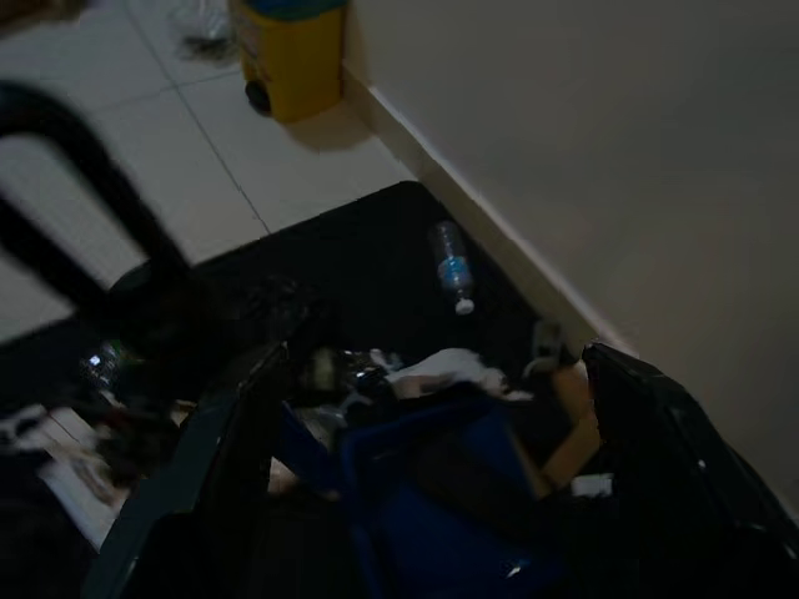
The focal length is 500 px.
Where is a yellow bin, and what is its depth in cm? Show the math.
Location: (292, 56)
Edge pixels: (241, 60), (340, 62)
Apparent size = sqrt((340 - 241)^2 + (62 - 60)^2) = 99 px
Physical size: about 22.4 cm
Depth = focal length * physical size / apparent size = 500 * 22.4 / 99 = 113.1 cm
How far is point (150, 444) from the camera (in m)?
0.682
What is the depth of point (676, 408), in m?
0.082
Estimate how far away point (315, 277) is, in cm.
91.2
